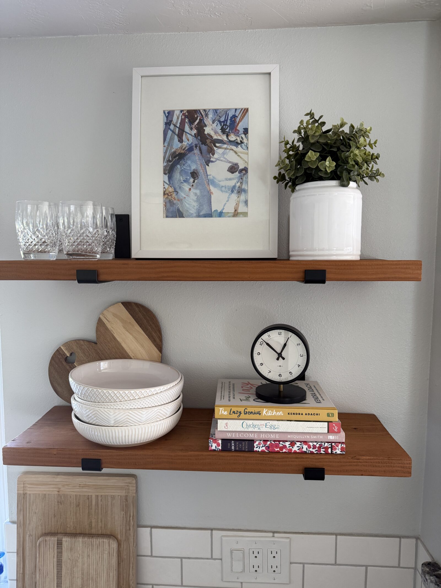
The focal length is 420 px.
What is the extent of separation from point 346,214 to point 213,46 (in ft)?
1.86

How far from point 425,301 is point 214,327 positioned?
55 centimetres

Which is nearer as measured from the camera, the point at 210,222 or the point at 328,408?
the point at 328,408

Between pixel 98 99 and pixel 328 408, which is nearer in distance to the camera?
pixel 328 408

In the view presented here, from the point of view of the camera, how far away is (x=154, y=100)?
3.42 feet

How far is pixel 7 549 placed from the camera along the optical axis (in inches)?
45.5

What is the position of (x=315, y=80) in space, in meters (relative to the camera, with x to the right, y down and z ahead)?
(0.24, -0.53, 1.04)

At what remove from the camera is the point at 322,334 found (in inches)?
42.9

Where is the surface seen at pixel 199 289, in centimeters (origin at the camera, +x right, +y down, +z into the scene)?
(-6, -1, 111)

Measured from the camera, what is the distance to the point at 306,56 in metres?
1.03

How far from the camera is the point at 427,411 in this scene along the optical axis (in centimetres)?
108

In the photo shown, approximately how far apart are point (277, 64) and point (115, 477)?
114 cm

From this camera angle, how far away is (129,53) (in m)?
1.07

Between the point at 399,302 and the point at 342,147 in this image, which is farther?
the point at 399,302

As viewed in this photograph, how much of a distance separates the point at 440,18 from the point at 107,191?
0.91 meters

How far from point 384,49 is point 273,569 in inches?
53.7

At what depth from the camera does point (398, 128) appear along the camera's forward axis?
1.03m

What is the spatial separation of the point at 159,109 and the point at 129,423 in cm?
75

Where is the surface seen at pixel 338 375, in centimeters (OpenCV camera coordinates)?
(31, 21, 110)

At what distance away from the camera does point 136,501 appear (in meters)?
1.12

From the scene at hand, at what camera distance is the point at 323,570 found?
1.11 m
